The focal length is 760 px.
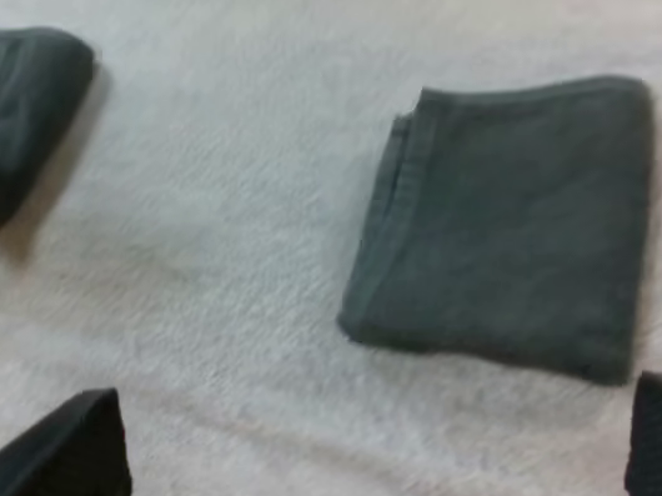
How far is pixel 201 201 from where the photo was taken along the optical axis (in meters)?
0.495

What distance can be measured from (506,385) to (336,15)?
277 mm

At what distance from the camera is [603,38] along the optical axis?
0.429 metres

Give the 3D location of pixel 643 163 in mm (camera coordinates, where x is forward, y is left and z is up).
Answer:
(390, -159, 43)

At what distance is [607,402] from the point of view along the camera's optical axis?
0.351m

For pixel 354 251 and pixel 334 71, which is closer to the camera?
pixel 354 251

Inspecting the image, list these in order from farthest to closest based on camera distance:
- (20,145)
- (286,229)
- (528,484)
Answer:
(20,145) > (286,229) > (528,484)

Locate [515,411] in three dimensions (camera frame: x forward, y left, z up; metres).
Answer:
(0.365, -0.089, -0.079)

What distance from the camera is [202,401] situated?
433 millimetres

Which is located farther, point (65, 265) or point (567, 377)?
point (65, 265)

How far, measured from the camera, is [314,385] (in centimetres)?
41.1

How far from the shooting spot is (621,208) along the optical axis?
385 millimetres

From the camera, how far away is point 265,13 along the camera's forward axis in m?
0.542

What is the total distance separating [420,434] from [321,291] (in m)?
0.101

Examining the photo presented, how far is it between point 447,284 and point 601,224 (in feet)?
0.270

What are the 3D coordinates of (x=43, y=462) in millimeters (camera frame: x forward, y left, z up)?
(83, 31, -23)

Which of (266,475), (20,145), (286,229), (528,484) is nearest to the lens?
(528,484)

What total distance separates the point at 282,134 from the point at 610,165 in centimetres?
20.2

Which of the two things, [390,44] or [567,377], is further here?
[390,44]

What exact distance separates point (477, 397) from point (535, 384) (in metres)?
0.028

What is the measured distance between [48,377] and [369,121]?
0.258 m

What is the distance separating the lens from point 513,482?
1.157ft

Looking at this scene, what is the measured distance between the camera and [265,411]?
41.5cm
